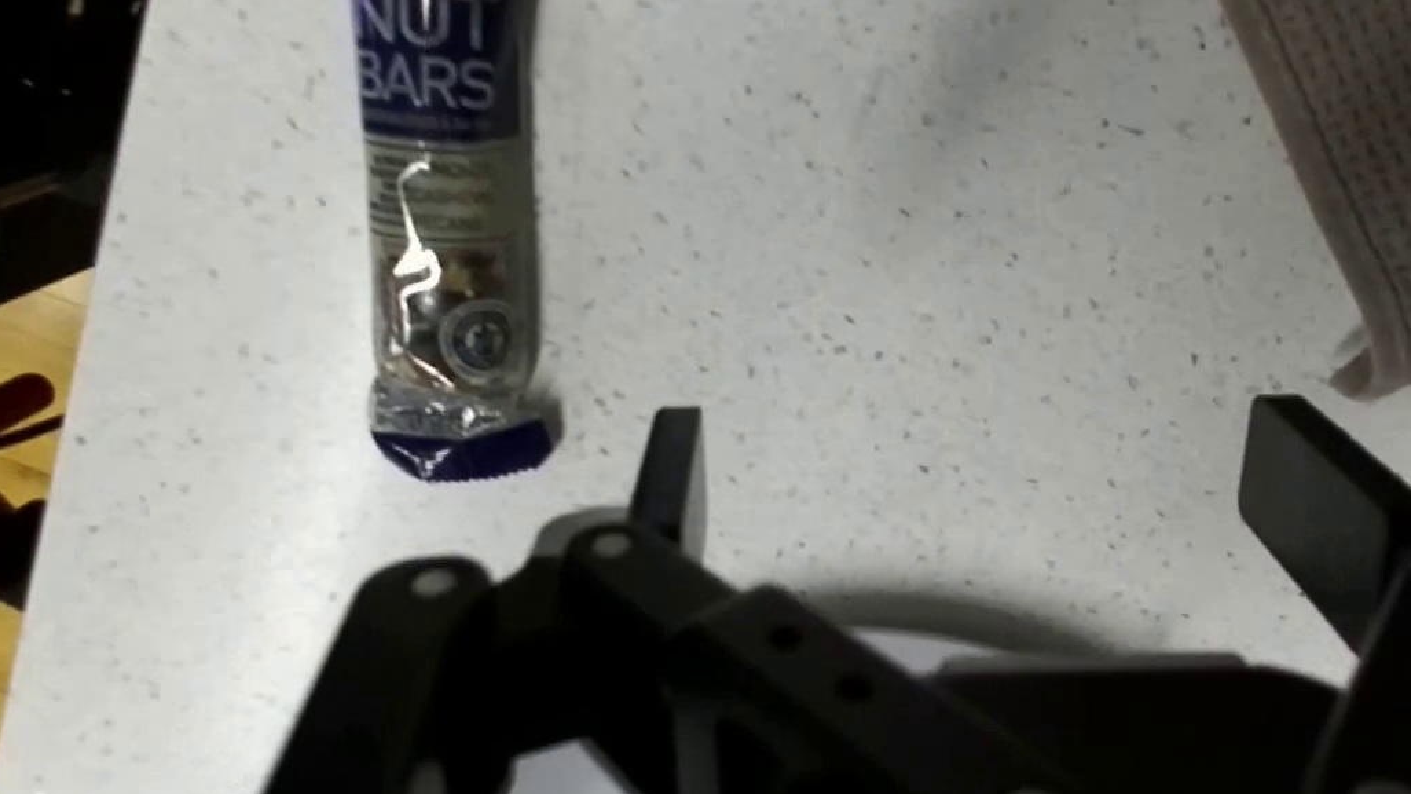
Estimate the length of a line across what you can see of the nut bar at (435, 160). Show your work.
Actual size ≈ 3.6 cm
Opposite edges: (366, 163), (534, 157)
Size in the image = sqrt((534 - 366)^2 + (163 - 157)^2) = 168 px
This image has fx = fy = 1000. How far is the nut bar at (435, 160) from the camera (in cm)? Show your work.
Distance = focal length * actual size / size in the image = 1000 * 3.6 / 168 = 21.4 cm
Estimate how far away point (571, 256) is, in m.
0.25
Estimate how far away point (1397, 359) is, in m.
0.24
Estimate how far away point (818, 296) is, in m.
0.25
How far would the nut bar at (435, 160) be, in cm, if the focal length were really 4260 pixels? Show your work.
Distance = focal length * actual size / size in the image = 4260 * 3.6 / 168 = 91.3 cm
